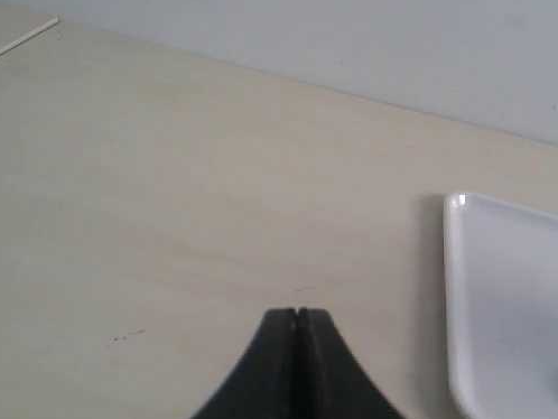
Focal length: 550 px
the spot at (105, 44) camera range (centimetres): 67.4
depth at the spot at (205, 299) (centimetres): 36.9
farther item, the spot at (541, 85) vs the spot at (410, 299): spot at (541, 85)
